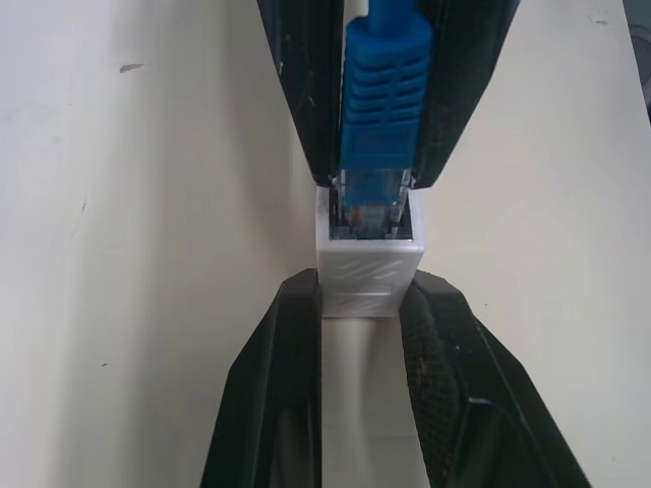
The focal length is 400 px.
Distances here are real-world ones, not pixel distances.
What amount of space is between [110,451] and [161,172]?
0.237 ft

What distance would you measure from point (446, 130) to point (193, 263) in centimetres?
7.3

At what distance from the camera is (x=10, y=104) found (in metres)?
0.117

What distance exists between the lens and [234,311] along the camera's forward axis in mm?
102

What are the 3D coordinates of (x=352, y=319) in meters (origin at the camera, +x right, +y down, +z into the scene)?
(0.007, 0.019, 0.101)

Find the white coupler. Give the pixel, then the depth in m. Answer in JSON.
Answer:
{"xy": [369, 270], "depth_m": 0.080}

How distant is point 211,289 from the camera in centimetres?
10.4

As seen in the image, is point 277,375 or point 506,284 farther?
point 506,284

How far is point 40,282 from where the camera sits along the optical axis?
10.2 cm

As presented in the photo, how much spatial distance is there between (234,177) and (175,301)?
3.8 centimetres

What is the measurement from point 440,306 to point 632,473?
0.073 m

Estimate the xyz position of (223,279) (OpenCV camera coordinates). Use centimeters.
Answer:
(-2.7, 0.9, 10.5)

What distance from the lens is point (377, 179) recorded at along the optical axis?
67 millimetres

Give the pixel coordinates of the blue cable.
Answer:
(381, 101)

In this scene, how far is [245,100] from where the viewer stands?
12.3 centimetres

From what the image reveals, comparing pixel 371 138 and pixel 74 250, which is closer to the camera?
pixel 371 138

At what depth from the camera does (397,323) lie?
10.2 centimetres

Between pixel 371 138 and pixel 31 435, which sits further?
pixel 31 435

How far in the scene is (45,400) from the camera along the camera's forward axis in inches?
3.70
